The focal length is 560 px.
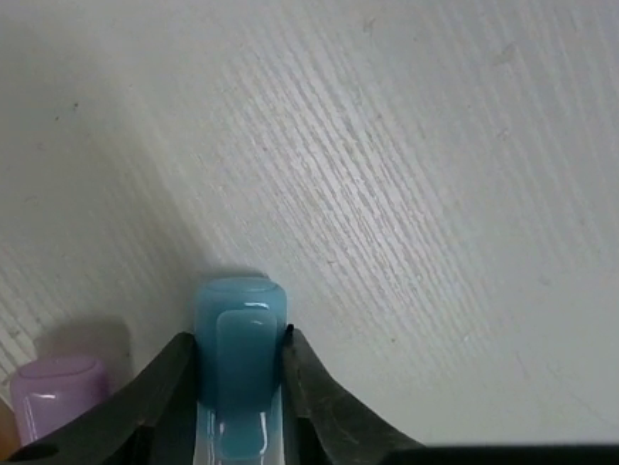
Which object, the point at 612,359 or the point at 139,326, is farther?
the point at 612,359

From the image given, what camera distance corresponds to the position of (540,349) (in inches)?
6.86

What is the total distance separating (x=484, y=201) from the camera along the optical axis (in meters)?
0.160

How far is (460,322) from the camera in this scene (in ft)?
0.544

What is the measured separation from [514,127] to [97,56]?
0.356 ft

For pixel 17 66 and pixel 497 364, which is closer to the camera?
pixel 17 66

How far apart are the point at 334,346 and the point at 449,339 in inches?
1.37

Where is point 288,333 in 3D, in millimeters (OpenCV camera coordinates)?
(-5, 25, 138)

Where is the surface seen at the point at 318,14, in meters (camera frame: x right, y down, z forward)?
(0.002, -0.052, 0.139)

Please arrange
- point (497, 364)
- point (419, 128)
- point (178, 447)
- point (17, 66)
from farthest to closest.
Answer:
point (497, 364) → point (419, 128) → point (17, 66) → point (178, 447)

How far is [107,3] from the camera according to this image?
127mm

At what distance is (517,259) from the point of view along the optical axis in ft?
0.544

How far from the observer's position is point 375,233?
0.154 meters

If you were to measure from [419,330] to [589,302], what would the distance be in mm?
55

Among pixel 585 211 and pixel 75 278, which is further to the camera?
pixel 585 211

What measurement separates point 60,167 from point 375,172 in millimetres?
79

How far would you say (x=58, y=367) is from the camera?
0.129 metres

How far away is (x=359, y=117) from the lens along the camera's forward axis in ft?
0.481

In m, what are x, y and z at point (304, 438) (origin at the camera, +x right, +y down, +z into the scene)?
(-0.001, 0.029, 0.078)

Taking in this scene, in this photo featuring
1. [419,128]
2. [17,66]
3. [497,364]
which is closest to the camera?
[17,66]

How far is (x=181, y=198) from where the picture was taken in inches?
5.50

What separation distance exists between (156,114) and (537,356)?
13.1 centimetres
